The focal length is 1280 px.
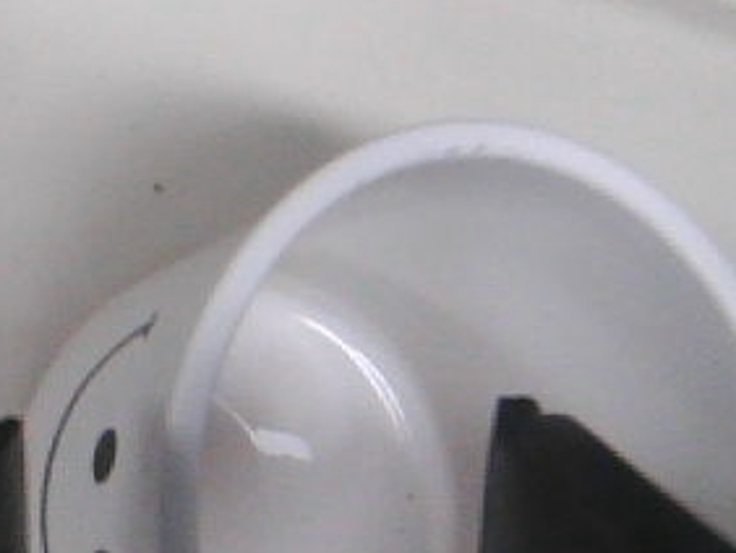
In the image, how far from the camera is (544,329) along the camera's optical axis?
0.658 ft

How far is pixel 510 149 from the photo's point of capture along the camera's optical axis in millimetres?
163

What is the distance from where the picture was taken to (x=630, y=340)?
0.616ft

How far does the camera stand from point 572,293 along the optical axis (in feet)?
0.624

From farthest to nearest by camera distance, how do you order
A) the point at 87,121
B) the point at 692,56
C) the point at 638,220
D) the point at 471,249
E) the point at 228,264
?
1. the point at 692,56
2. the point at 87,121
3. the point at 471,249
4. the point at 638,220
5. the point at 228,264

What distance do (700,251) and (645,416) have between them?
1.14 inches

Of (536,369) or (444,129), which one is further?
(536,369)

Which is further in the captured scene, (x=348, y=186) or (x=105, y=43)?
(x=105, y=43)

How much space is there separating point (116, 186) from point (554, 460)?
134 millimetres

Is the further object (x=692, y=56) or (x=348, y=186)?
(x=692, y=56)

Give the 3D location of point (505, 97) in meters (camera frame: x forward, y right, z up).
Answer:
(0.271, 0.029, 0.038)

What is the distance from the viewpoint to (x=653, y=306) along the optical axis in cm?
18.1

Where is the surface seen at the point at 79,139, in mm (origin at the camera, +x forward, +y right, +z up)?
(222, -51, 24)

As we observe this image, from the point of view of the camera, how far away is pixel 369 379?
0.240 meters

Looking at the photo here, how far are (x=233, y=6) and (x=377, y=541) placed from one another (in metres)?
0.103

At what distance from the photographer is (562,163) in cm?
16.6

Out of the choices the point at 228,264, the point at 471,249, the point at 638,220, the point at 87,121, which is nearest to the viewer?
the point at 228,264

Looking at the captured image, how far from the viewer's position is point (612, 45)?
11.31 inches

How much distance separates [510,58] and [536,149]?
11.3cm

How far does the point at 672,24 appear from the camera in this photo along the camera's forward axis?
0.295 meters

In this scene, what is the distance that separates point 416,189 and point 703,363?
0.150 feet

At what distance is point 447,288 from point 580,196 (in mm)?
44

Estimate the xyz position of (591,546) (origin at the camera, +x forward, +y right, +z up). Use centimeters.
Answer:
(9.9, 1.7, -2.0)
